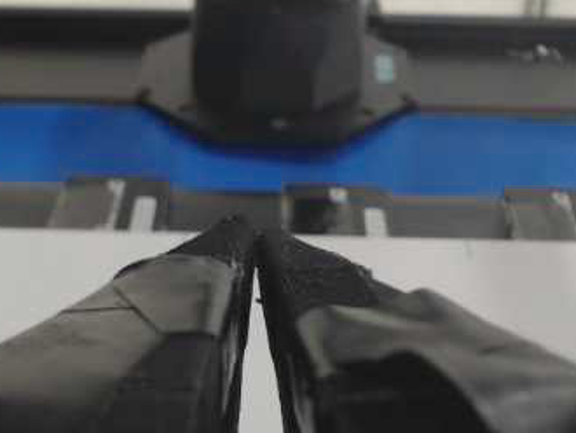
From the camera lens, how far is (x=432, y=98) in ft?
2.755

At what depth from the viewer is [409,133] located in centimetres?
78.6

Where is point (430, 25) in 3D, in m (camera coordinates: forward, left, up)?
(0.935, -0.120, 0.161)

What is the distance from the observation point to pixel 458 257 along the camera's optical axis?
0.372 metres

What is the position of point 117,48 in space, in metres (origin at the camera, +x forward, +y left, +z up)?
(0.896, 0.138, 0.136)

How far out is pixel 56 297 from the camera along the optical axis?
342 mm

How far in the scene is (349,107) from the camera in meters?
0.792

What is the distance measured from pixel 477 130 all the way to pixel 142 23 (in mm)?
304

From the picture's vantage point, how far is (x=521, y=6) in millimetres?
1579

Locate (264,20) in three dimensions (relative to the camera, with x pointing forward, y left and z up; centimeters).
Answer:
(74.3, 1.6, 13.2)

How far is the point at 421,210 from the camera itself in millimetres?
602

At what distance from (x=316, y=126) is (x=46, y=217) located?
0.245 m

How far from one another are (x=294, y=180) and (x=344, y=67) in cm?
11.1

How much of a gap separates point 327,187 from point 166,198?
2.92 inches

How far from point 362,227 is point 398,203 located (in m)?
0.124

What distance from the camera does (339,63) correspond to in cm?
78.1

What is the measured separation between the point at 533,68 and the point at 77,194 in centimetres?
50.9

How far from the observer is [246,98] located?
2.539 feet
